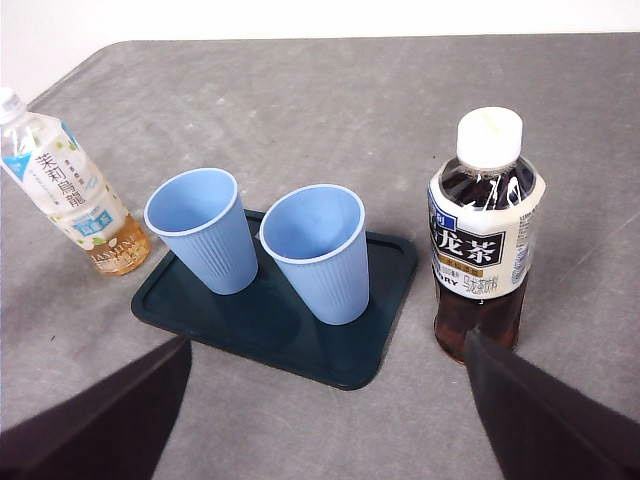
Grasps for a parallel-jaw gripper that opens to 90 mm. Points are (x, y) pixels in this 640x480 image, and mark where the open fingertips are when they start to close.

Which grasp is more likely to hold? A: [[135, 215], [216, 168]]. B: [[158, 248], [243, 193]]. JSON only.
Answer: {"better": "B", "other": "misses"}

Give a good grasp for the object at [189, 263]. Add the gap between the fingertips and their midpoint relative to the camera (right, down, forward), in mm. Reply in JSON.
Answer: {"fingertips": [[157, 246], [247, 197]], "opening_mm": 90, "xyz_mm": [-112, -16, 407]}

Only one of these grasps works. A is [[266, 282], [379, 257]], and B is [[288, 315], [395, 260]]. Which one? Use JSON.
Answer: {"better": "A", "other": "slips"}

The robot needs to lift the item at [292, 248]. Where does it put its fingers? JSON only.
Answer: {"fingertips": [[266, 263], [372, 228]]}

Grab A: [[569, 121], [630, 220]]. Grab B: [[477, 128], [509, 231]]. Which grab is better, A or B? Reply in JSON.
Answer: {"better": "B", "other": "misses"}

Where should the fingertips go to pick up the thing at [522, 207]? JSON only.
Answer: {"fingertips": [[423, 178], [553, 184]]}

